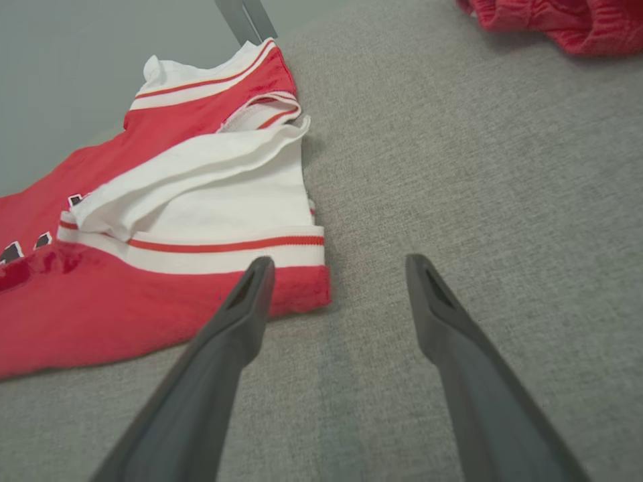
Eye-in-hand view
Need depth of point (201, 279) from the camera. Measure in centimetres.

14.3 cm

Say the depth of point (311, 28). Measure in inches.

12.2 in

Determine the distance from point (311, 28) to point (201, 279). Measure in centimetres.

27.8 cm

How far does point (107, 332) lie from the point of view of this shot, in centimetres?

16.1 cm

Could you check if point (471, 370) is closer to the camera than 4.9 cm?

Nope

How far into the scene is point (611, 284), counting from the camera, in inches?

4.0 in

